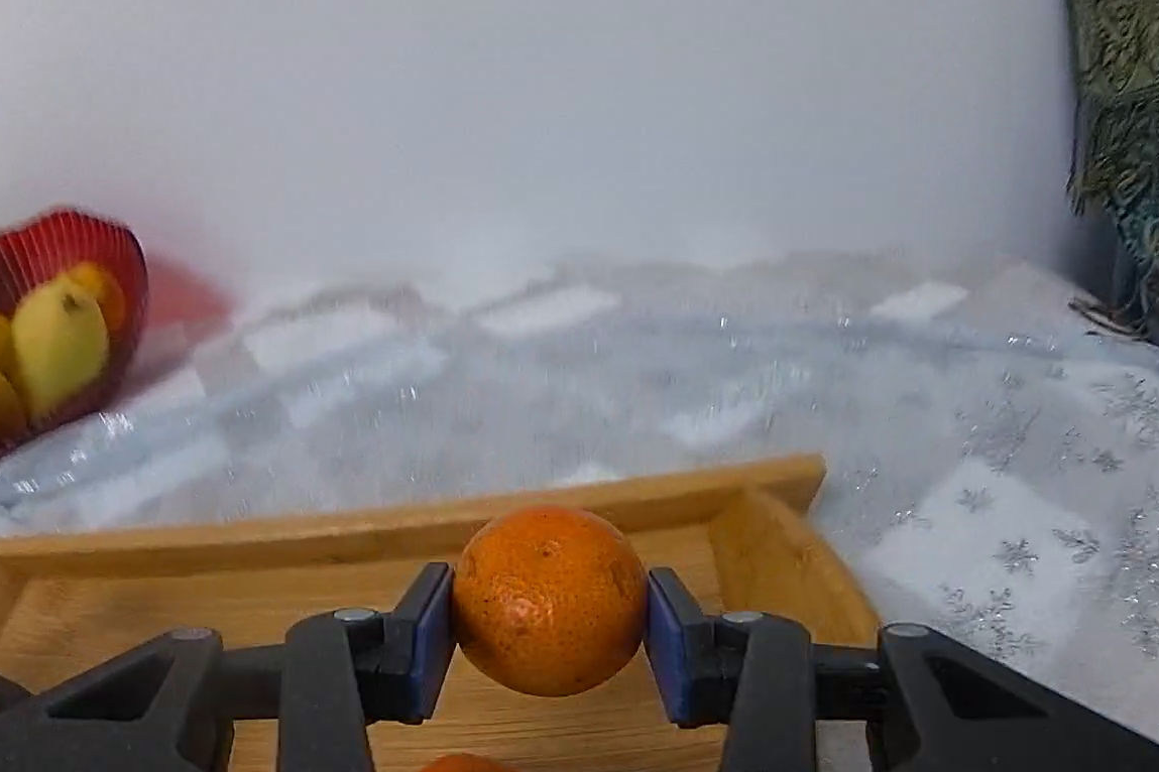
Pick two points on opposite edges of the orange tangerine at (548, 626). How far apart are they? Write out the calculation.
Physical span ≈ 3.5 cm
Endpoints: (546, 698), (552, 505)
Span in the image = √((552 - 546)² + (698 - 505)²) = 193 px
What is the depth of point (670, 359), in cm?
38.2
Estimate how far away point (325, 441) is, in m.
0.366
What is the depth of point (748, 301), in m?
0.444
